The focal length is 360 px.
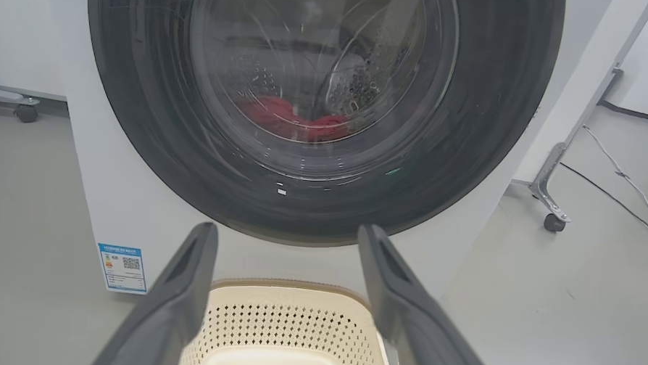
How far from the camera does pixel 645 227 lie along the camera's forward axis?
131.0cm

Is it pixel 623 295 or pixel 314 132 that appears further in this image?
pixel 623 295

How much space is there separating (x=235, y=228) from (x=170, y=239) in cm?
11.7

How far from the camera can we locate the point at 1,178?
767 millimetres

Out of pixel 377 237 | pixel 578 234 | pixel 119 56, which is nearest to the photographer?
pixel 377 237

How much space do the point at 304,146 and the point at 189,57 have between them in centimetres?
18.7

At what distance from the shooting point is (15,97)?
1001mm

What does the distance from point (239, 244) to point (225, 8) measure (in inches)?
12.19

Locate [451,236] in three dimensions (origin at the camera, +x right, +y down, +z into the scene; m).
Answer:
(0.190, 0.082, 0.540)

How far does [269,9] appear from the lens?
15.85 inches

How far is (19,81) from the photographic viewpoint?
3.173 ft

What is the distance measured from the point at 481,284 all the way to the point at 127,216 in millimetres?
773

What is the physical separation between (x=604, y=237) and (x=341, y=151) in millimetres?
1143

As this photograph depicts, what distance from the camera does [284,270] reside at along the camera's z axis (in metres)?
0.55

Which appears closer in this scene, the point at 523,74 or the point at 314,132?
the point at 523,74

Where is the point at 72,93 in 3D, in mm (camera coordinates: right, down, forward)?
(-286, -102, 382)

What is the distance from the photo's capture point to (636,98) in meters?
2.49

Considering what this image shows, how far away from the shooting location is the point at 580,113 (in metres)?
1.08

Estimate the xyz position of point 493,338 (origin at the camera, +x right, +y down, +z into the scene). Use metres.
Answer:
(0.340, 0.313, 0.712)

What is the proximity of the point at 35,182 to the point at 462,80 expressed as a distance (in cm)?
93.1

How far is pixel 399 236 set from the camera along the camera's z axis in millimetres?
531

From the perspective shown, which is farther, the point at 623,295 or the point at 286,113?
the point at 623,295

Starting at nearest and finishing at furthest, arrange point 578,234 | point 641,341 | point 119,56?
point 119,56 → point 641,341 → point 578,234
